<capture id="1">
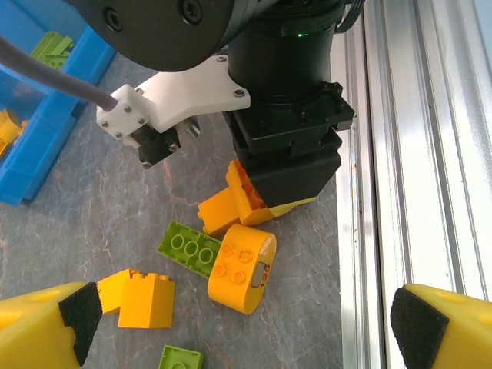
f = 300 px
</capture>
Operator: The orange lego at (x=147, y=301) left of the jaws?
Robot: Yes.
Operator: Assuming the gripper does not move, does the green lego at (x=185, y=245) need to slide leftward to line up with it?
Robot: No.
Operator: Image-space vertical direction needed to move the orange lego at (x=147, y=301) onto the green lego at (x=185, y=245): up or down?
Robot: up
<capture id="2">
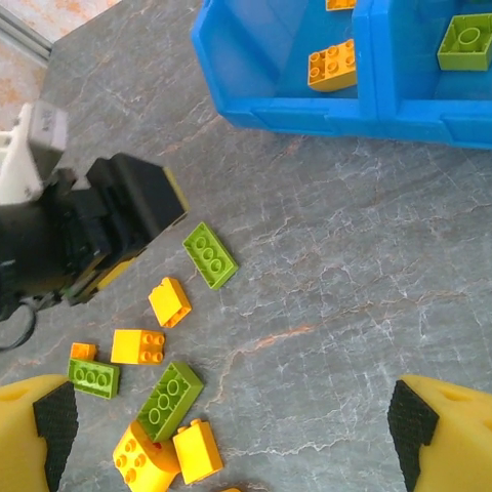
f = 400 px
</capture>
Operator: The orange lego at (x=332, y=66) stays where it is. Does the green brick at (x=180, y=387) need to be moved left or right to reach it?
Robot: right
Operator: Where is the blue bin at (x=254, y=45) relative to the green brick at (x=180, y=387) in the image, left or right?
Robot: right
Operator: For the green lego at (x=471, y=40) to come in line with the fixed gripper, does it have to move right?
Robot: No.
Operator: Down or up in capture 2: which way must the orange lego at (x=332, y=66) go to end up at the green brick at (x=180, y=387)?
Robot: down
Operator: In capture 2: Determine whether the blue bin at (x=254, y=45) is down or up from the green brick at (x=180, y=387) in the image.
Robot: up
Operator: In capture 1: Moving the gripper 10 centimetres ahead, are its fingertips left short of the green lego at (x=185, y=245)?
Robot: Yes.
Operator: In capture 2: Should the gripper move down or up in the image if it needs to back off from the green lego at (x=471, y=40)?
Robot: down
